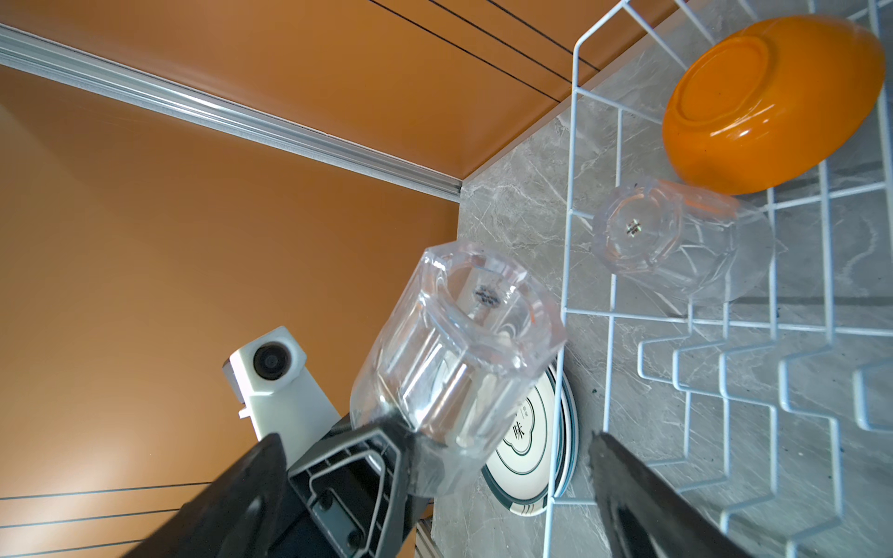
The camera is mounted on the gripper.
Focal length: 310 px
> Is the gripper more to the left than the orange bowl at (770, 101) is?
Yes
> Tell the distance of the fingers tips to the dish rack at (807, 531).
Around 28.3 cm
> If we only count the gripper's forward direction, how far is the orange bowl from the fingertips?
Around 15.7 cm
